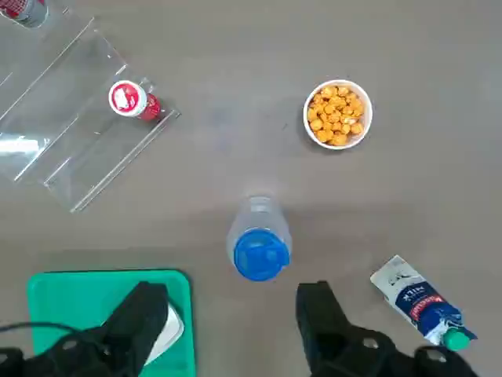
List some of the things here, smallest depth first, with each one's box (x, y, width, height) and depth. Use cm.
clear bottle blue lid: [234, 229, 55, 52]; 36.1 cm
red white bottle: [108, 80, 54, 41]; 47.3 cm
white plastic object: [303, 79, 70, 71]; 51.9 cm
white bowl of snacks: [303, 79, 70, 71]; 52.2 cm
clear acrylic tray: [0, 9, 180, 203]; 59.6 cm
white plastic object: [145, 306, 39, 59]; 62.1 cm
green plastic tray: [27, 270, 169, 107]; 63.6 cm

